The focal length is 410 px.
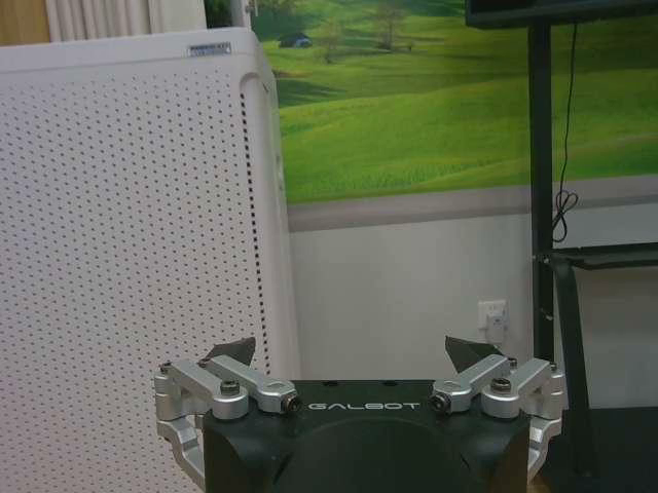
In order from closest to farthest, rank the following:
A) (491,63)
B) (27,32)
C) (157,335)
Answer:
(157,335)
(27,32)
(491,63)

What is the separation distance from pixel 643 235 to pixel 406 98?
2.669 feet

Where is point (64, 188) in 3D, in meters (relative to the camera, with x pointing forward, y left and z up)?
(0.685, 0.453, 0.107)

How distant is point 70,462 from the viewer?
74.5 cm

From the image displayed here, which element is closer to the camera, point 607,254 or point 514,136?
point 607,254

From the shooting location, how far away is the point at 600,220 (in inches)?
46.96

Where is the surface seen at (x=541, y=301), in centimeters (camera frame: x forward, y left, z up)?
(109.7, -57.3, -13.6)

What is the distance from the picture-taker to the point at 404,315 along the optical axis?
124.9 cm

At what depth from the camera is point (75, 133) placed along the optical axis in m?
0.675

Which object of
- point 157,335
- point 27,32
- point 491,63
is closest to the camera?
point 157,335

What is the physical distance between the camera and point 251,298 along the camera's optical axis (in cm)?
69.9

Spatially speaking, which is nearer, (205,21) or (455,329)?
(205,21)

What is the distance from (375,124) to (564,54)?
0.564 m

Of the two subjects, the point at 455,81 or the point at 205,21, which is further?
the point at 455,81

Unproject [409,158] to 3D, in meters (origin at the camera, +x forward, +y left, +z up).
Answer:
(1.189, -0.232, 0.272)

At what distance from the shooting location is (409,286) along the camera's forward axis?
1.237 meters

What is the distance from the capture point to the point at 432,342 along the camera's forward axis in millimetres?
1256

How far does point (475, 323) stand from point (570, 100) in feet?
2.305

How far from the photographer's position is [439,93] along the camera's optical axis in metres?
1.163

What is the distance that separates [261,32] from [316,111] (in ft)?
0.873

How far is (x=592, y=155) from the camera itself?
1.169 m

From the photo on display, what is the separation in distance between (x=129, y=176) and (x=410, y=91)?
819 mm

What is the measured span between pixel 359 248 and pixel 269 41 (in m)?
0.650
